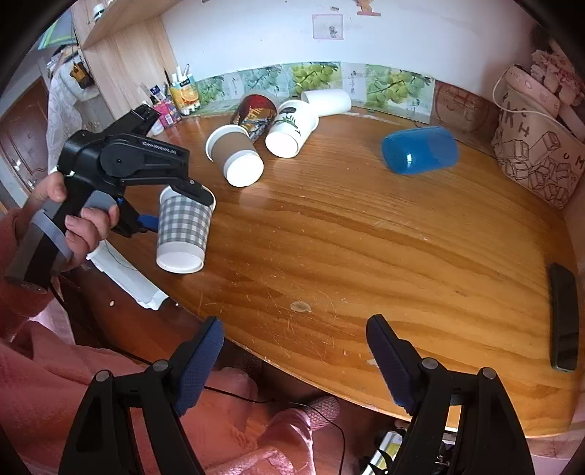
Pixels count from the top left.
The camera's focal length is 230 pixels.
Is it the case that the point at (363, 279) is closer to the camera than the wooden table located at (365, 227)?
yes
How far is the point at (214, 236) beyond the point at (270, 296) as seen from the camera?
around 5.1 centimeters
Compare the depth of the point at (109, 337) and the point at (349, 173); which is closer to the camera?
the point at (349, 173)
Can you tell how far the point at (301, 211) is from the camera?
around 25.9 centimeters
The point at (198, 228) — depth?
around 21.5 centimeters
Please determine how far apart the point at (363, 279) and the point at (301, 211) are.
around 10.9 centimeters
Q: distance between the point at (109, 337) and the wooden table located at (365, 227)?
around 152.2 centimeters
